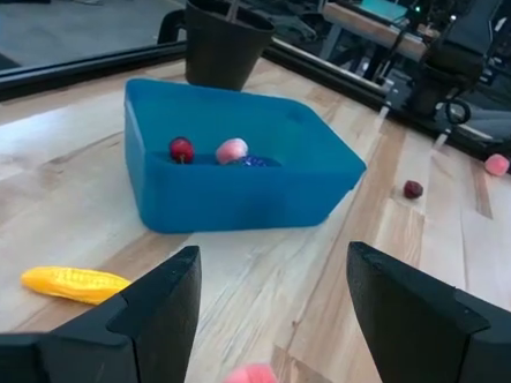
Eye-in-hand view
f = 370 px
<question>If this photo were mirrored horizontally, on which side of the gripper would the small red cherry at (x=181, y=147) appear, right or left?</question>
<answer>right</answer>
<question>To tap the small red cherry at (x=181, y=147) on the edge nearest to the gripper, which edge should the gripper aim for, left or right as seen by the camera?</question>
<answer>right</answer>
